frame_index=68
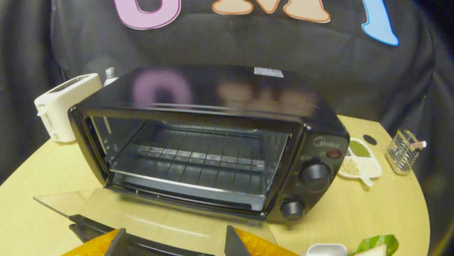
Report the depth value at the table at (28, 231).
188 mm
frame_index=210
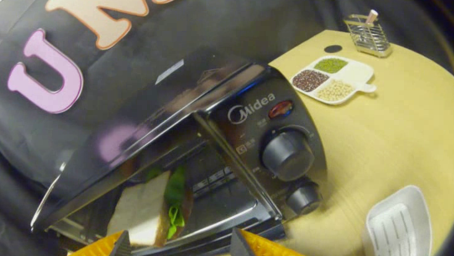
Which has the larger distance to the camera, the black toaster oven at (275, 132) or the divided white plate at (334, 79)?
the divided white plate
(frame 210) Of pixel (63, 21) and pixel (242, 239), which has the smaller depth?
pixel (242, 239)
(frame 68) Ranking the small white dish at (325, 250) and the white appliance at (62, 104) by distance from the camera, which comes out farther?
the white appliance
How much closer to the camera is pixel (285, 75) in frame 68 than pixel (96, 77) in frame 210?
168 mm
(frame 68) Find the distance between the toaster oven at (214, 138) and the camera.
397 mm
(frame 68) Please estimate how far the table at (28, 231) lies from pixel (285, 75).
577 mm
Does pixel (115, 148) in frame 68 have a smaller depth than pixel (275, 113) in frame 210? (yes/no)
no
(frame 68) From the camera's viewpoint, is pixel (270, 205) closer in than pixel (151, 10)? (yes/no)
yes
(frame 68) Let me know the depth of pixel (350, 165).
381 mm
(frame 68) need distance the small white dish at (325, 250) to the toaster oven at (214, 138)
302 mm
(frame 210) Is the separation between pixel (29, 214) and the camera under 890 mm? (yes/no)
yes
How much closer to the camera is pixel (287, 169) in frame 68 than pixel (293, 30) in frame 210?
340 mm
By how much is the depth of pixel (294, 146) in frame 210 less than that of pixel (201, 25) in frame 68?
446 mm
